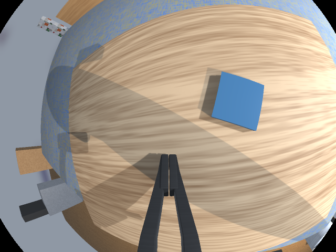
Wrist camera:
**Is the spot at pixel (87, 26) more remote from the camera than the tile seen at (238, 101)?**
yes

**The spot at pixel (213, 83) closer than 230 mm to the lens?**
yes

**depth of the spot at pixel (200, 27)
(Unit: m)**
0.119 m

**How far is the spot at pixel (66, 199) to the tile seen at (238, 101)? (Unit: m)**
2.555 m

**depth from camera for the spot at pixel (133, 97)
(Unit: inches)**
5.9 in

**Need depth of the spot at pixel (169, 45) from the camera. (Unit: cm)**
13.3 cm

